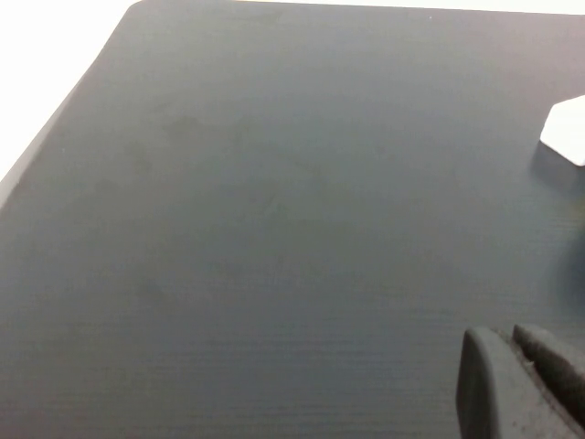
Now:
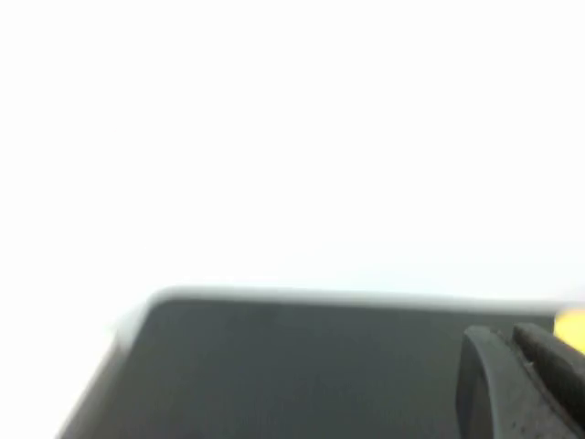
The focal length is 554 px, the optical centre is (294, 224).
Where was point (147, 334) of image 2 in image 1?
[128, 16]
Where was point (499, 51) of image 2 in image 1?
out of view
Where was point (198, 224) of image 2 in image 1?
out of view
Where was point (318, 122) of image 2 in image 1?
out of view
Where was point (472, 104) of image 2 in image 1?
out of view
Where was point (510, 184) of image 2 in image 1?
out of view
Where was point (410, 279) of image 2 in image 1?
out of view
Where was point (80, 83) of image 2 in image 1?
out of view
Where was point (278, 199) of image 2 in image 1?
out of view
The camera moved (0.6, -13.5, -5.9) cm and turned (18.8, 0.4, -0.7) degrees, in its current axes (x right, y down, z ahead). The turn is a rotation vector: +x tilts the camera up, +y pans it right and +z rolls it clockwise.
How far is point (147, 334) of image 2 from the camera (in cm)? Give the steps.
Same point in image 1: (128, 16)
Lens distortion: small
Without the rotation = (128, 16) rotated by (-18.8, -0.4, 0.7) degrees = (136, 205)
Disparity in y = 205 - 334 = -129 px
Pixels from centre = 205 - 224 = -19 px
Depth = (focal length * move down - pixels from centre * move ahead) / disparity = (554 * (-13.5) - (-19) * (-5.9)) / (-129) = (-7479 - 112.1) / (-129) = -7591.1 / (-129) = 58.8 cm
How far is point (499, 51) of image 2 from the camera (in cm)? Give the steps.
Same point in image 1: out of view, so can't triangulate
Estimated depth ≈ 54.3 cm
